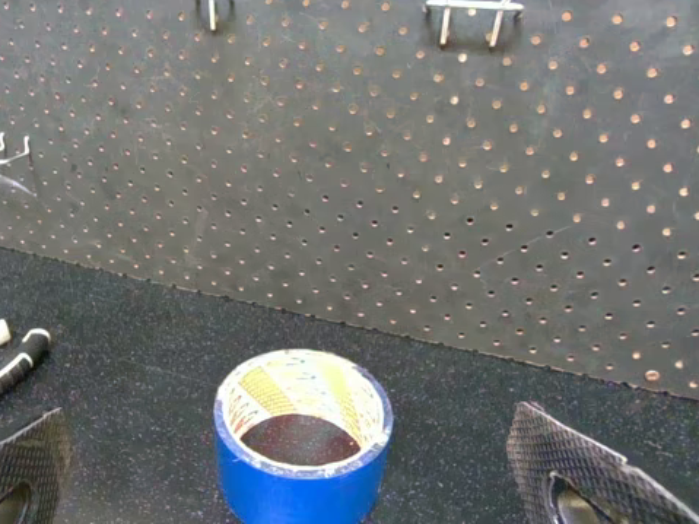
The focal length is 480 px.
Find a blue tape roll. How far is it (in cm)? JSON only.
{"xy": [279, 494], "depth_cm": 21.4}
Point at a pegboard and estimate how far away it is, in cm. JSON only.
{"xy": [470, 196], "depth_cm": 32.4}
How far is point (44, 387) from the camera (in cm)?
32.0
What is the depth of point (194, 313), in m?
0.402
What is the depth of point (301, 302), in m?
0.399
